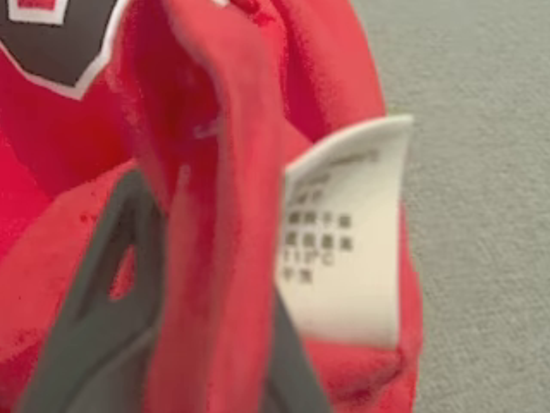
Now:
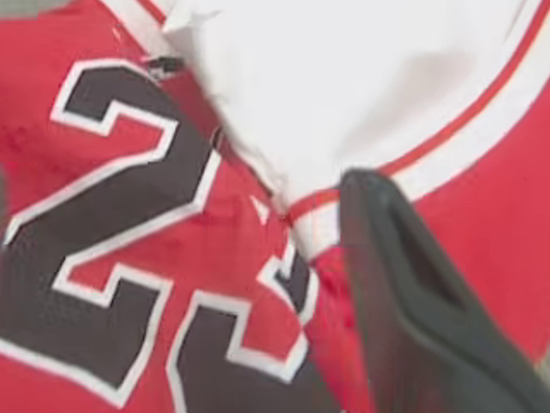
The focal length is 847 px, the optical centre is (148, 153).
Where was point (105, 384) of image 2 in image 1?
moved
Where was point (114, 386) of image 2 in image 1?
moved
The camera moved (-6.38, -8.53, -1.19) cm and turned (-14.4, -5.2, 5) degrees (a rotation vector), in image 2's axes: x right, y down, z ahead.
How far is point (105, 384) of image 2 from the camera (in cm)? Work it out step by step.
Same point in image 1: it moved, so can't triangulate
Depth ~ 16.8 cm
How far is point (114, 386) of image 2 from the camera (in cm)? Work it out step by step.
Same point in image 1: it moved, so can't triangulate
Depth ~ 16.8 cm
